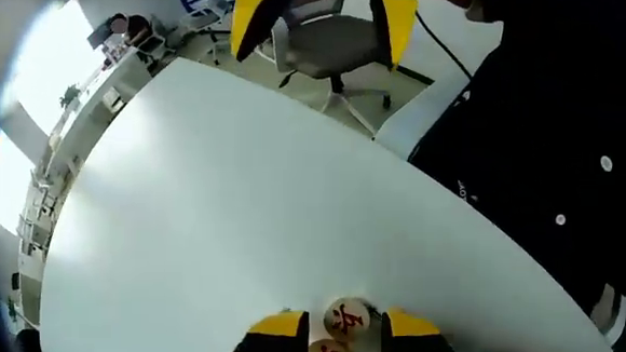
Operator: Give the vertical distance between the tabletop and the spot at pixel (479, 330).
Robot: 0.0cm
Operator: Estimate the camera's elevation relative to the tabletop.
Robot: 13.6cm
